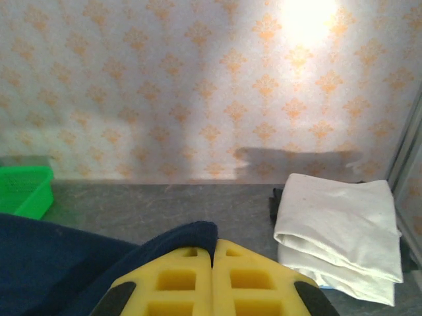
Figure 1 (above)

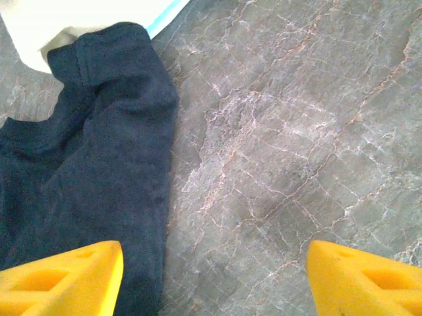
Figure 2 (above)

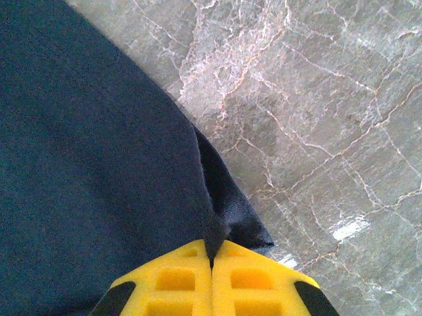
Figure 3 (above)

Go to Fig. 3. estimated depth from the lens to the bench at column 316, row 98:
106 mm
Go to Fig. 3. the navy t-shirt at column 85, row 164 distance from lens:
120 mm
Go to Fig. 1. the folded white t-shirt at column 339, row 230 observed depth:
474 mm
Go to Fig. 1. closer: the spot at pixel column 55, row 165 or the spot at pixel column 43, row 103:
the spot at pixel column 43, row 103
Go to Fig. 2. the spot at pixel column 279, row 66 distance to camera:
190 mm
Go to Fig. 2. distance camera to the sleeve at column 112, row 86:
196 mm
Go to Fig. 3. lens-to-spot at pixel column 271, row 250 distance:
116 mm
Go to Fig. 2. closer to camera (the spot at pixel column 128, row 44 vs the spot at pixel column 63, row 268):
the spot at pixel column 63, row 268
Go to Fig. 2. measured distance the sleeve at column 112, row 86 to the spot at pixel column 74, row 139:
74 mm
